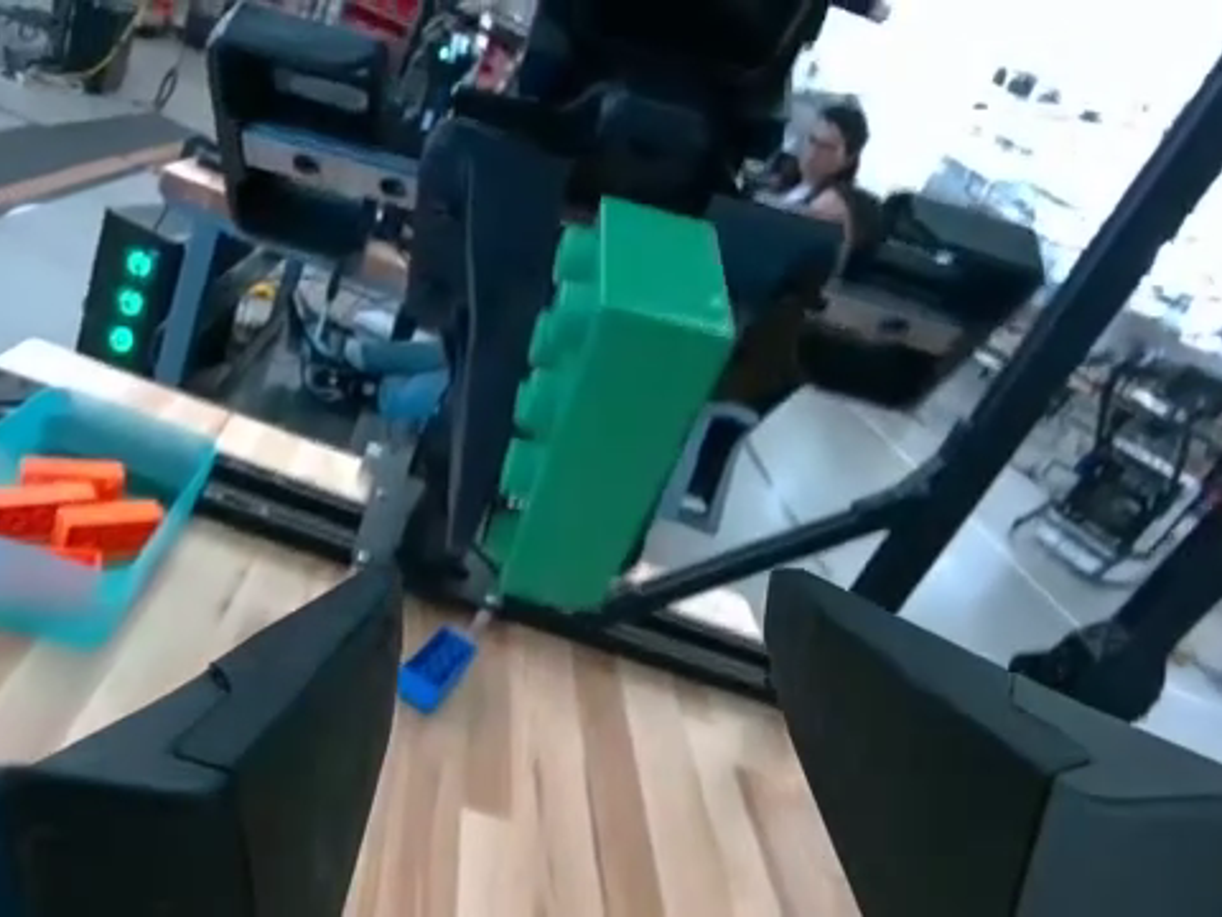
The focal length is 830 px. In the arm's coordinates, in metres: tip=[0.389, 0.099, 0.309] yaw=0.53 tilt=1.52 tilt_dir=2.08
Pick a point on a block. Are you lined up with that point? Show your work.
Block: at (607, 408)
Going straight down, the gripper lands: below the image
Offset right in the image ≈ -0.007 m
Offset up in the image ≈ 0.022 m
Image right, in the arm's axes = (cos(yaw), sin(yaw)) = (cos(0.53), sin(0.53)) = (0.863, 0.506)
Image up, in the arm's axes = (-sin(yaw), cos(yaw)) = (-0.506, 0.863)
Move = offset right · image right + offset up · image up = -0.007 · (0.863, 0.506) + 0.022 · (-0.506, 0.863) = (-0.017, 0.015) m
Goal = tip + move = (0.389, 0.099) + (-0.017, 0.015) = (0.372, 0.114) m
Length of the move = √((-0.017)² + 0.015²) = 0.023 m
Lined up (within 0.02 m)? 0.023 ≥ 0.02, so no
